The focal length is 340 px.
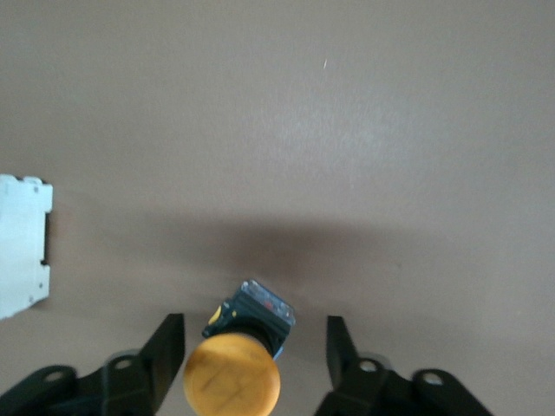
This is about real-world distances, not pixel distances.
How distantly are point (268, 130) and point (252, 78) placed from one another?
0.105 feet

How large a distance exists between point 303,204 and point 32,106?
0.182m

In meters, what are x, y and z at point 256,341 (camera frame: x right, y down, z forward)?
(-0.010, 0.055, 0.139)

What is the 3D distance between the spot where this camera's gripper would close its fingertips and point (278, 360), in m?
0.057

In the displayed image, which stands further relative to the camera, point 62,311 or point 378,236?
point 62,311

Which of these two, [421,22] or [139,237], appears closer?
[421,22]

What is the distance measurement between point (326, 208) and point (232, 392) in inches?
4.33

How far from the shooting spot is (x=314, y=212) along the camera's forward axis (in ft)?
0.656

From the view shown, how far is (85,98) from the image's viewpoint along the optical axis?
0.208m

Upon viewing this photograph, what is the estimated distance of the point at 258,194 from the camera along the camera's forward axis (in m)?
0.202

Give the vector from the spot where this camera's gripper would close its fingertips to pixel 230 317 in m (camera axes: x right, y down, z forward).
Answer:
(-0.014, -0.006, 0.004)

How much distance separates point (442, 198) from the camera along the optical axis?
0.633ft

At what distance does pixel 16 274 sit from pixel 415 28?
270 mm

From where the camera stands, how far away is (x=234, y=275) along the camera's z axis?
0.207 m

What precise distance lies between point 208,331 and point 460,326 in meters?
0.146

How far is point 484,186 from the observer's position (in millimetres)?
190

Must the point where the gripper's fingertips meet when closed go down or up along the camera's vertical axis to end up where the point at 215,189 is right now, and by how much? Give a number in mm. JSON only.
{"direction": "up", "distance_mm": 72}

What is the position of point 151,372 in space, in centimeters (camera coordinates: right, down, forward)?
(-4.5, 5.8, 11.7)

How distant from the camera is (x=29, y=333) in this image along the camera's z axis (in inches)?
8.77

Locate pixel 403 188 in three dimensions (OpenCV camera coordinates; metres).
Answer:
(0.072, -0.012, 0.194)

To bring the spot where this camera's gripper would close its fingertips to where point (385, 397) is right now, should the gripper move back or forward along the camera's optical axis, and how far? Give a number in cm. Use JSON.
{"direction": "back", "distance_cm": 6.2}

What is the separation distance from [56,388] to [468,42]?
0.796 feet

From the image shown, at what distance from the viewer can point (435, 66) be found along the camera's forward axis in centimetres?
18.8

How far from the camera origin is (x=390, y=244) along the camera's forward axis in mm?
197

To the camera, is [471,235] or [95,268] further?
[95,268]
